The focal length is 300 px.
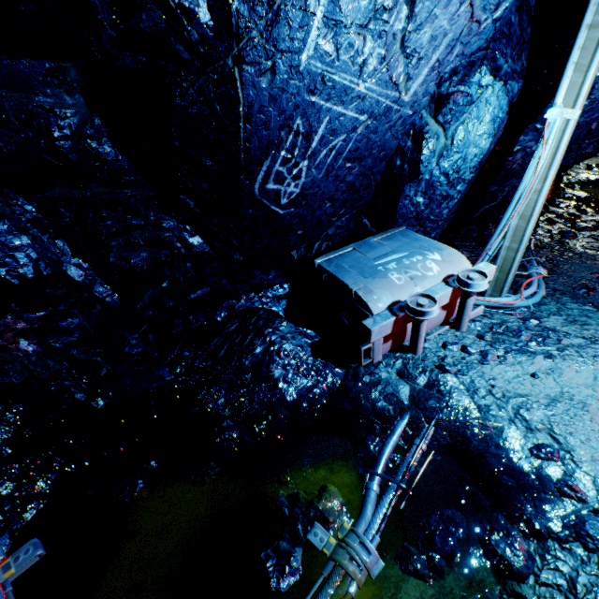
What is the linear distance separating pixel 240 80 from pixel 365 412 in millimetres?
2687

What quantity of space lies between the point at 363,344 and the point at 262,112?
2122mm

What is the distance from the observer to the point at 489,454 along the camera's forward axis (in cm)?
207

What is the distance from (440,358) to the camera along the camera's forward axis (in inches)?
112

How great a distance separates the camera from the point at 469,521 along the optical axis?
5.84ft

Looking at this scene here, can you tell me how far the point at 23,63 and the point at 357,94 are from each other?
8.40ft

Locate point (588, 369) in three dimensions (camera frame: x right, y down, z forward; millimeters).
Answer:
(2497, 603, 2590)

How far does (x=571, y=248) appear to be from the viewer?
4.98 meters

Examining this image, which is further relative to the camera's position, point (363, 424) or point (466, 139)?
point (466, 139)

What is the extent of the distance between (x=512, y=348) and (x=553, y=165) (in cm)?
177

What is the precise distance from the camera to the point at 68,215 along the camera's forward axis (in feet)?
9.89

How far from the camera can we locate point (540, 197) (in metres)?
2.97

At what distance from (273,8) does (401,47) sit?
1.15m

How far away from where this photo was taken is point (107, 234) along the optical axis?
323cm

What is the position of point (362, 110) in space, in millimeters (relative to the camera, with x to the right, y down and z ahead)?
(578, -1724, 2738)

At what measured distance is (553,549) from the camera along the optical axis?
5.28 feet

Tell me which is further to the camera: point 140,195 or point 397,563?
point 140,195

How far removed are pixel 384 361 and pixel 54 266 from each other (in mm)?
3311

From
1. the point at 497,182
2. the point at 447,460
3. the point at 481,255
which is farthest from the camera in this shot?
the point at 497,182

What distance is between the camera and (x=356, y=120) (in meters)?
2.79

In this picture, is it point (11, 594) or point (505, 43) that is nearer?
point (11, 594)

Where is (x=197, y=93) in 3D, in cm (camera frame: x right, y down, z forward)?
(-76, -155, 224)

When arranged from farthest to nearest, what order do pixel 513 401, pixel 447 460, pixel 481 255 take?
pixel 481 255, pixel 513 401, pixel 447 460
